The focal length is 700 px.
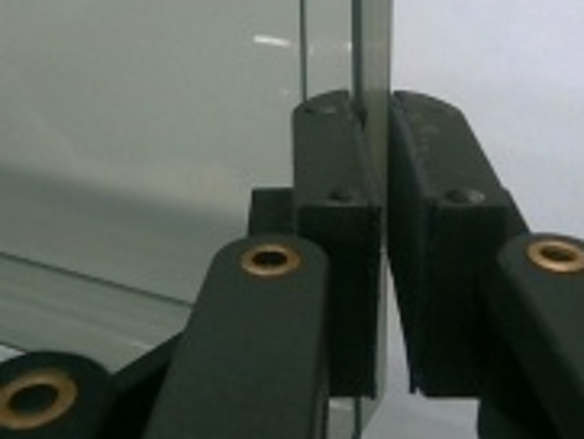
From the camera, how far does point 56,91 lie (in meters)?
0.17

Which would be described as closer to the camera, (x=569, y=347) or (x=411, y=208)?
(x=569, y=347)

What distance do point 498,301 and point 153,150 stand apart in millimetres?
112

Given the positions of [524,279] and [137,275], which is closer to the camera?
[524,279]

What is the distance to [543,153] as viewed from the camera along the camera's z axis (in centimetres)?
18.0

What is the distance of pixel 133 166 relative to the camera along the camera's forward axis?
0.17m

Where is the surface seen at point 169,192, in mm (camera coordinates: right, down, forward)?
(-29, -7, 171)

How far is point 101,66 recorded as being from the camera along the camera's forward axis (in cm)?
16.6

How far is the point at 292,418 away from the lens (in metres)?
0.06

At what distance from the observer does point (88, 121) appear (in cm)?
17.3

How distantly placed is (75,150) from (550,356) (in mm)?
143

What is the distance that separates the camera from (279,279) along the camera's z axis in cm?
7.1

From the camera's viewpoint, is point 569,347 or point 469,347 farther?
point 469,347

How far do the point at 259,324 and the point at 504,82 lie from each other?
0.508ft

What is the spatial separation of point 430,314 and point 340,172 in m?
0.02

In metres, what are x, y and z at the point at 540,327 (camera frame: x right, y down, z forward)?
(0.023, 0.010, 0.064)

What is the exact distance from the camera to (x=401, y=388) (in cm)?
15.6
